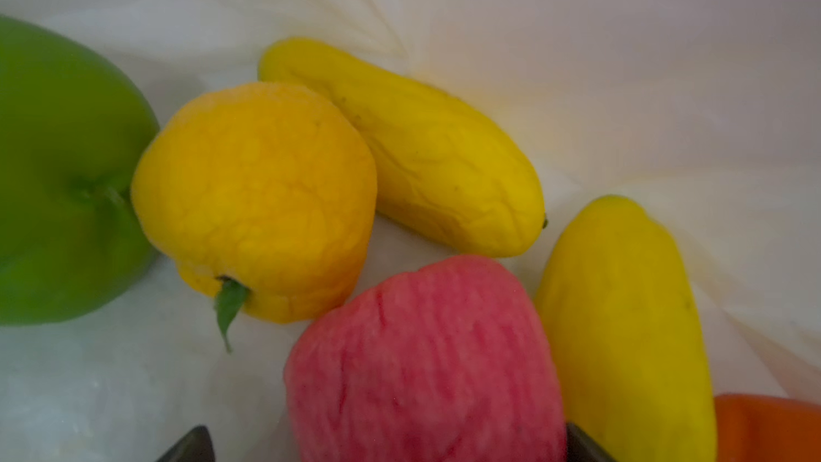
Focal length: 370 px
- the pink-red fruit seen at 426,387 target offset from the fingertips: right: 9 mm; up: 30 mm; back: 9 mm
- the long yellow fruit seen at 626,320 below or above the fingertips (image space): above
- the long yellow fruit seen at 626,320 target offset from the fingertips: right: 73 mm; up: 17 mm; forward: 25 mm
